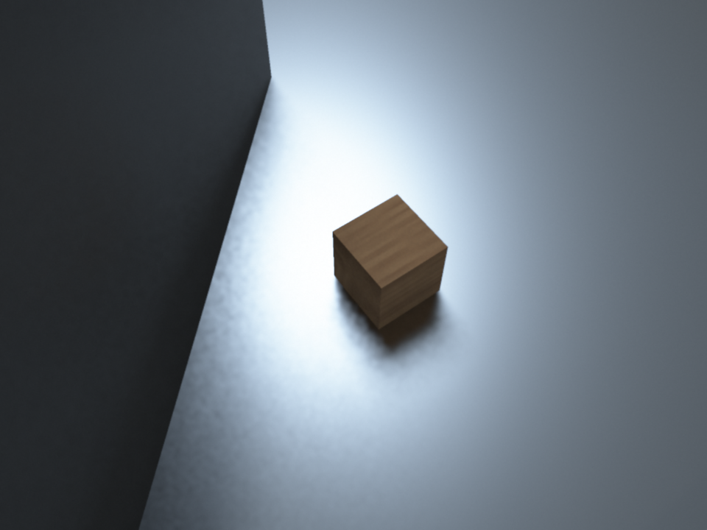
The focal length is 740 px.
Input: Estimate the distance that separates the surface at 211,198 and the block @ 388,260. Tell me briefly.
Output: About 2.6 inches, straight-line.
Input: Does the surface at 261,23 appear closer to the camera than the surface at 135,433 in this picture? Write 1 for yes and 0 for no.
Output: 0
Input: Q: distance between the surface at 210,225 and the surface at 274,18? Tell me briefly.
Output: Roughly 5.5 inches.
